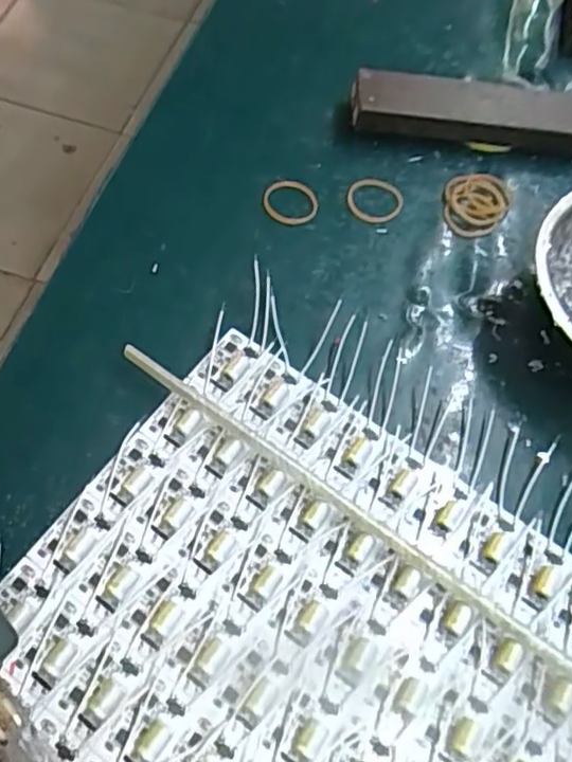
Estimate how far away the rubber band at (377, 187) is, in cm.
36.3
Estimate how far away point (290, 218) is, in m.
0.36
